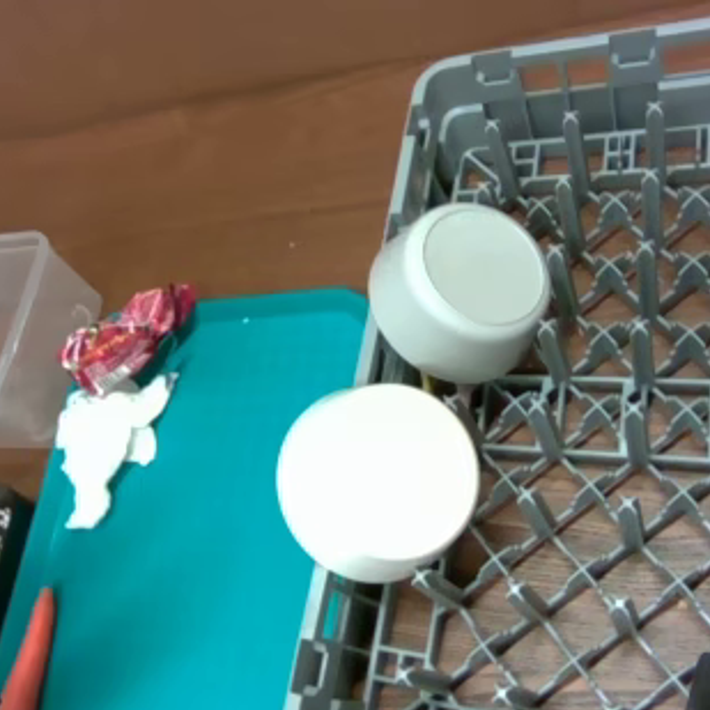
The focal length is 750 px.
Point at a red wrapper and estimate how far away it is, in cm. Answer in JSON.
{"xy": [109, 348], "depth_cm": 64.9}
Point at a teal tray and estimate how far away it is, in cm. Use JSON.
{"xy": [180, 582], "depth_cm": 57.0}
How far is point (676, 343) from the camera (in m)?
0.49
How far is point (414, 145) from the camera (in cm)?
52.7
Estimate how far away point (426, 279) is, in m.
0.44
